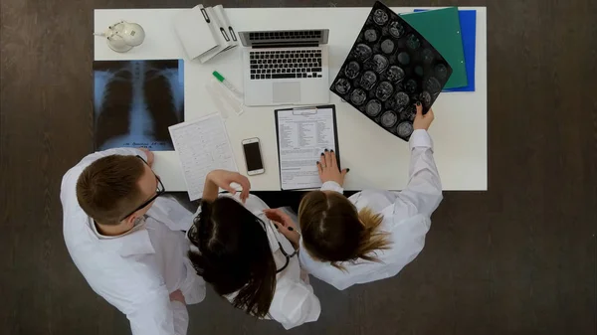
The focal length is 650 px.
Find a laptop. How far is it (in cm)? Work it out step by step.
Location: (286, 67)
Edge pixels: (243, 67), (327, 67)
Span in the image = 327 - 243 = 84 px
Actual span: about 31.2 cm
Depth = focal length * actual span / span in the image = 650 * 31.2 / 84 = 241.4 cm
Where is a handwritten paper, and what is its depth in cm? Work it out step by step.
Location: (202, 150)
Edge pixels: (198, 198), (205, 116)
Span in the image = sqrt((205 - 198)^2 + (198 - 116)^2) = 82 px
Actual span: about 30.3 cm
Depth = focal length * actual span / span in the image = 650 * 30.3 / 82 = 240.2 cm
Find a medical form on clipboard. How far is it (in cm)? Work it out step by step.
Location: (304, 144)
Edge pixels: (293, 189), (313, 106)
Span in the image = sqrt((313 - 293)^2 + (189 - 106)^2) = 85 px
Actual span: about 31.6 cm
Depth = focal length * actual span / span in the image = 650 * 31.6 / 85 = 241.6 cm
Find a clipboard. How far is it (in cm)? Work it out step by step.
Location: (299, 113)
Edge pixels: (282, 190), (320, 105)
Span in the image = sqrt((320 - 282)^2 + (190 - 105)^2) = 93 px
Actual span: about 34.4 cm
Depth = focal length * actual span / span in the image = 650 * 34.4 / 93 = 240.4 cm
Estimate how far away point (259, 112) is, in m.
2.400
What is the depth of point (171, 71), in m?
2.403
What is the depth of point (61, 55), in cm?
309.4
